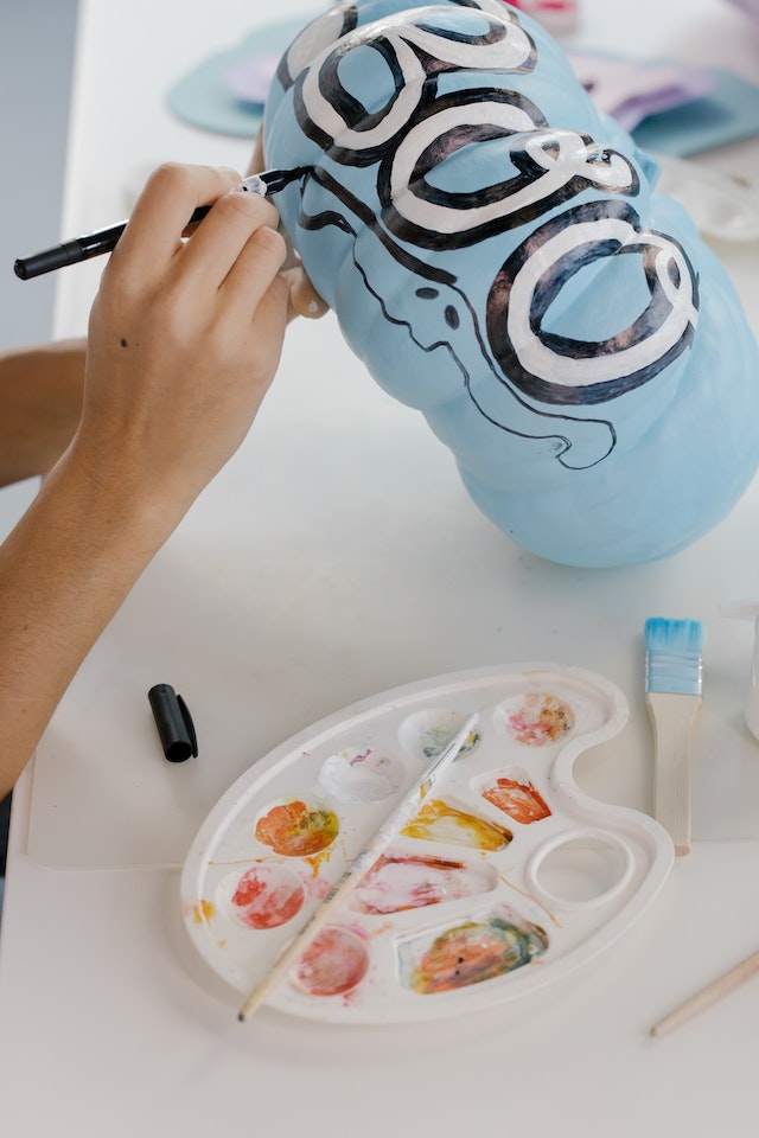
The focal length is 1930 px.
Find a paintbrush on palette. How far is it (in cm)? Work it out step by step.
Pixel: (358, 868)
Edge pixels: (240, 1017), (477, 714)
Size in pixels = sqrt((477 - 240)**2 + (1017 - 714)**2) = 385 px
True size ~ 16.5 cm
Depth = focal length * true size / size in pixels = 1930 * 16.5 / 385 = 82.7 cm
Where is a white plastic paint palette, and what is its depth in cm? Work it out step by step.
Pixel: (445, 870)
Edge pixels: (185, 920), (648, 817)
Size in pixels = sqrt((648 - 185)**2 + (920 - 817)**2) = 474 px
True size ~ 20.6 cm
Depth = focal length * true size / size in pixels = 1930 * 20.6 / 474 = 83.9 cm
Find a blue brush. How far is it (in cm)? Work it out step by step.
Pixel: (673, 718)
Edge pixels: (673, 621), (675, 851)
Size in pixels = sqrt((675 - 673)**2 + (851 - 621)**2) = 230 px
True size ~ 10.9 cm
Depth = focal length * true size / size in pixels = 1930 * 10.9 / 230 = 91.5 cm
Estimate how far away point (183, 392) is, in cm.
88.0
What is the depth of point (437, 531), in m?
1.050
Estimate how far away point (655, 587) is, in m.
1.006
